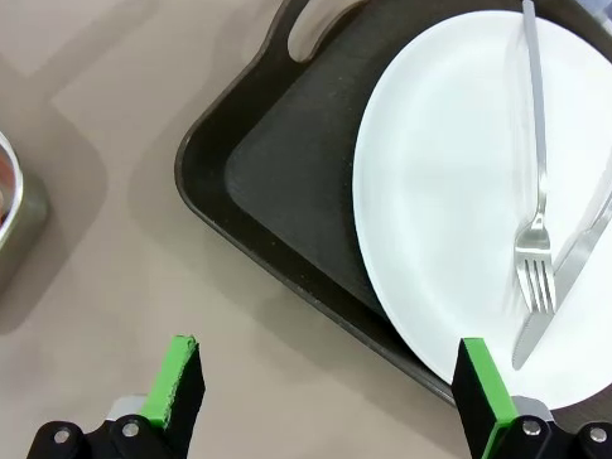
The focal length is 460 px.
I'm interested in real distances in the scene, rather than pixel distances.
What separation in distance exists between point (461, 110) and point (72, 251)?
24.3 cm

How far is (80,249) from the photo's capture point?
0.23m

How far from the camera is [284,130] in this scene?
256 mm

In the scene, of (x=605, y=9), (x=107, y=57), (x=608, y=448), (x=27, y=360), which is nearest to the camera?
(x=608, y=448)

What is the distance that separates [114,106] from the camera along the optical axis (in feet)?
0.80

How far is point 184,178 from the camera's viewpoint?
0.23m

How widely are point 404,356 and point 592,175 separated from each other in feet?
0.60

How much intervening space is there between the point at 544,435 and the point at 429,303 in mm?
160

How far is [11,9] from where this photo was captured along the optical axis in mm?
241

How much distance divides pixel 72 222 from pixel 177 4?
0.15 meters

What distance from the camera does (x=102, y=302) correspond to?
0.23 meters

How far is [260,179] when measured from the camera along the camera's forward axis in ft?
0.82

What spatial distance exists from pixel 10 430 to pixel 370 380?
0.22 metres

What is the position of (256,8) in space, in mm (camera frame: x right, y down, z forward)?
(-33, -137, 261)

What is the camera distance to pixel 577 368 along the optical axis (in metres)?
0.25

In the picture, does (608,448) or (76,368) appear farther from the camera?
(76,368)

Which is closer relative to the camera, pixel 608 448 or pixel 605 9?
pixel 608 448

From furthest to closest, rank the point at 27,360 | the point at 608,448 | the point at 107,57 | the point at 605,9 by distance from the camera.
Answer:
the point at 605,9 > the point at 107,57 > the point at 27,360 > the point at 608,448

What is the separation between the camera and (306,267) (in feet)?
0.81

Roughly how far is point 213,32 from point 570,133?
0.24 meters

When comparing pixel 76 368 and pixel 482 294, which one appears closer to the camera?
pixel 76 368

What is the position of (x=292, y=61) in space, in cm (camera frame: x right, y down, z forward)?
(-0.9, -9.9, 25.7)

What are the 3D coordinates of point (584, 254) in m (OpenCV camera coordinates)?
(0.183, 0.017, 0.262)
